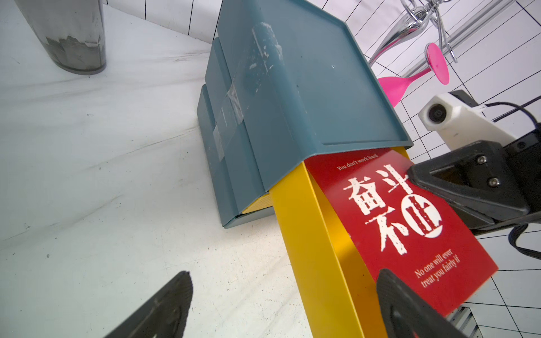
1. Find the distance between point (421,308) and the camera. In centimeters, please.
6.8 cm.
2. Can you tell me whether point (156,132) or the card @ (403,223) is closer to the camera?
The card @ (403,223).
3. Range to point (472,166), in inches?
6.9 in.
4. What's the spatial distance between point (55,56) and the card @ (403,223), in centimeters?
44.3 cm.
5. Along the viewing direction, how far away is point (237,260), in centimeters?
28.7 cm.
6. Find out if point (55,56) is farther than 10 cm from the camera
Yep.
